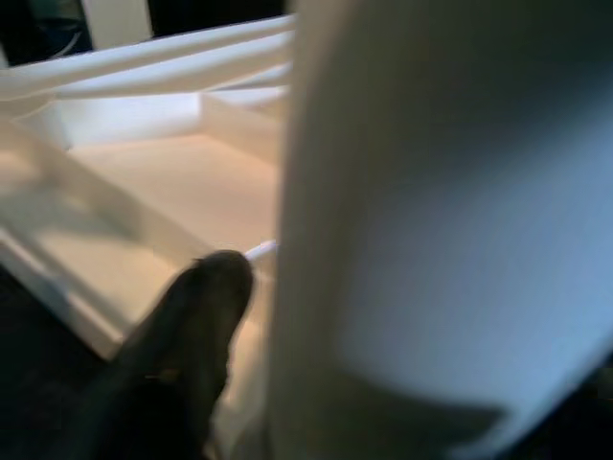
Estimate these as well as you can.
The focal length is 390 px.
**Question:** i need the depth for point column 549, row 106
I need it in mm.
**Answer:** Depth: 47 millimeters.

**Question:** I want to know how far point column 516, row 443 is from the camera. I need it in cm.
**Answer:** That's 6.0 centimeters.

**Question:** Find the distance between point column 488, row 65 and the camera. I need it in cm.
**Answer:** Its depth is about 4.9 centimeters.

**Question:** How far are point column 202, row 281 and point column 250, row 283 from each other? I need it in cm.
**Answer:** Just about 1.7 centimeters.

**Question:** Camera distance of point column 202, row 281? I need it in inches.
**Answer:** Roughly 3.1 inches from the viewpoint.

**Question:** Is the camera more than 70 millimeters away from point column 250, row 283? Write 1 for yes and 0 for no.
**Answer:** 1

